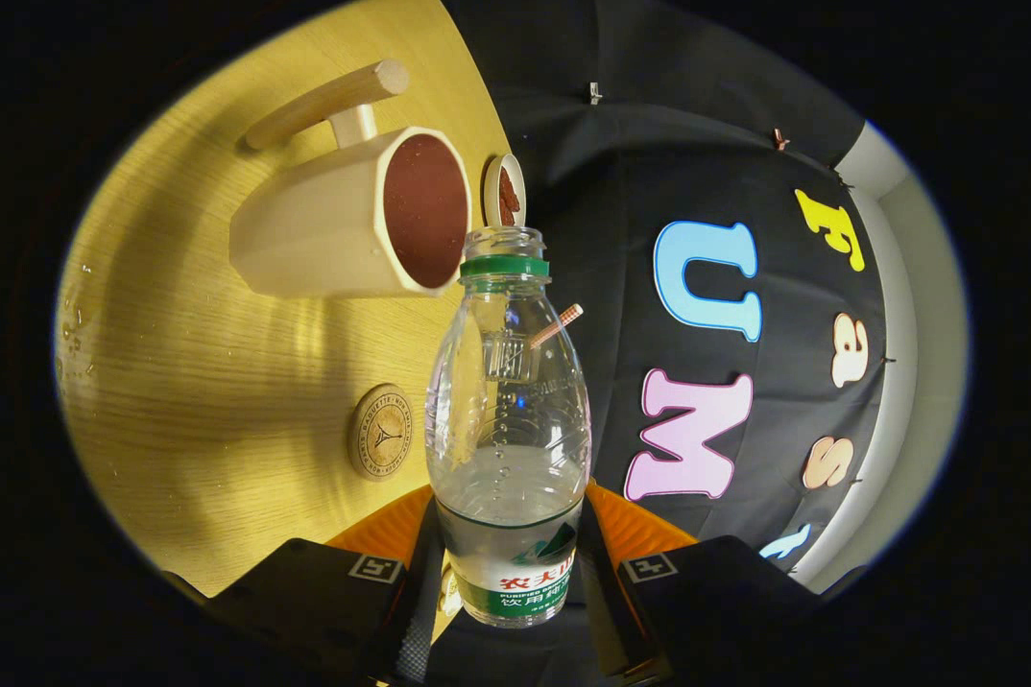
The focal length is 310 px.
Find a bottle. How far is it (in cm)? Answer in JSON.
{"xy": [508, 416], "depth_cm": 9.4}
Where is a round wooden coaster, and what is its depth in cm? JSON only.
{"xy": [379, 434], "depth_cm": 24.1}
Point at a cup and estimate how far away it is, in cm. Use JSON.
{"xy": [349, 227], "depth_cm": 7.4}
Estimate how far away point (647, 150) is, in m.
0.664
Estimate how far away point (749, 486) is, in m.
0.556
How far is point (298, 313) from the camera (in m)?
0.171
